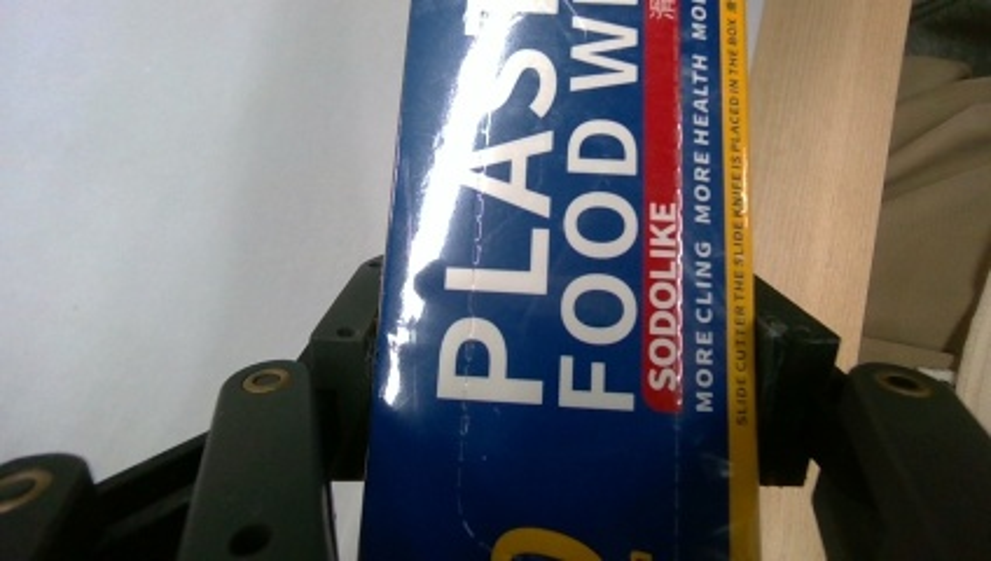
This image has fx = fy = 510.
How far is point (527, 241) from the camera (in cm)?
7.7
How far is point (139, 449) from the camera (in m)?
0.172
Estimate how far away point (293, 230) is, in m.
0.186
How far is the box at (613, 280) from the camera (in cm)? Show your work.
True size ≈ 5.5 cm
Endpoints: (384, 280), (751, 280)
Apparent size = 751 − 384 = 367 px
Distance from the camera = focal length × true size ÷ apparent size = 510 × 5.5 ÷ 367 = 7.6 cm
